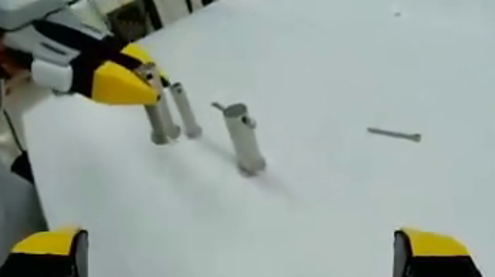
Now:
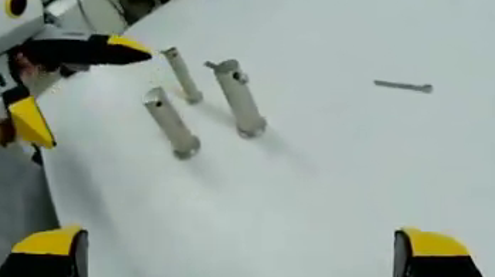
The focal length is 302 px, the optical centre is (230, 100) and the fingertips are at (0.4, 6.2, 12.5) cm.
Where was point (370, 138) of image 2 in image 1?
[363, 182]
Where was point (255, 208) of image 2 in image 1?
[254, 241]
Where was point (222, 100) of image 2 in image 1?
[226, 139]
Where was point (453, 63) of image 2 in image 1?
[441, 112]
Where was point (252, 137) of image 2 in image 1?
[252, 175]
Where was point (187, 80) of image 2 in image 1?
[187, 114]
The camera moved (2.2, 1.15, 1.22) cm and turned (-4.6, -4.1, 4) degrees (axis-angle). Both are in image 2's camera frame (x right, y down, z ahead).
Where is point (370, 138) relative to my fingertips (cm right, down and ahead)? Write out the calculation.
Same point in image 1: (363, 182)
Lens distortion: too large to triangulate
Estimated depth: about 19.9 cm
Right of the camera: about 10.0 cm
Down from the camera: about 2.7 cm
Offset = (right, down, depth) - fingertips = (10.0, 2.7, 19.9) - (0.4, 6.2, 12.5) = (9.6, -3.5, 7.4) cm
Between the fingers? no
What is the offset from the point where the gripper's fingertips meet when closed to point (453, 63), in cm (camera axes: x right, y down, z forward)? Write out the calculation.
Same point in image 1: (441, 112)
Lens distortion: too large to triangulate
Estimated depth: about 21.8 cm
Right of the camera: about 20.1 cm
Down from the camera: about -3.4 cm
Offset = (right, down, depth) - fingertips = (20.1, -3.4, 21.8) - (0.4, 6.2, 12.5) = (19.7, -9.6, 9.3) cm
Between the fingers? no
